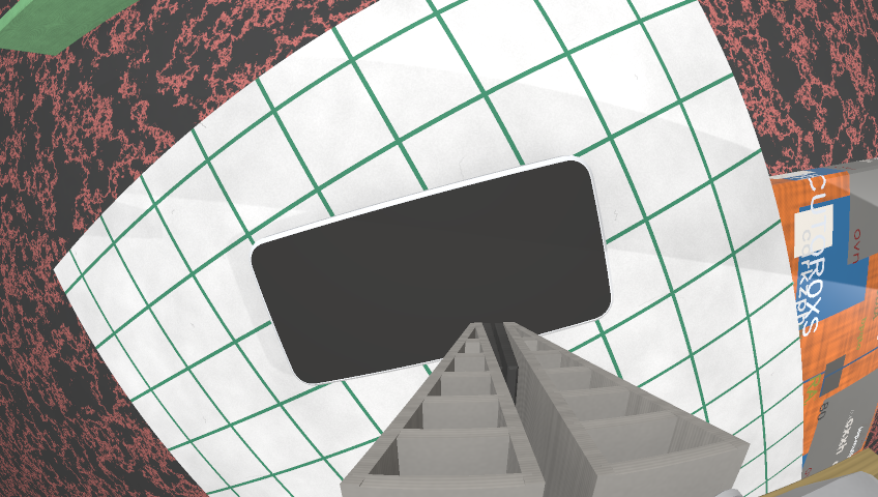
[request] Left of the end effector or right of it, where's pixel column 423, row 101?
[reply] left
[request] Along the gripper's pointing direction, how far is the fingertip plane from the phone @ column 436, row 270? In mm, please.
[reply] 67mm
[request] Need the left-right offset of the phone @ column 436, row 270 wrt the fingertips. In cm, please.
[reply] left 1.6cm
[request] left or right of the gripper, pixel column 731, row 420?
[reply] right
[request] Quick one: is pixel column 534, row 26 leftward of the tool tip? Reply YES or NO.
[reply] NO
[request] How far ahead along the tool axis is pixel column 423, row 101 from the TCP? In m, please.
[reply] 0.074m
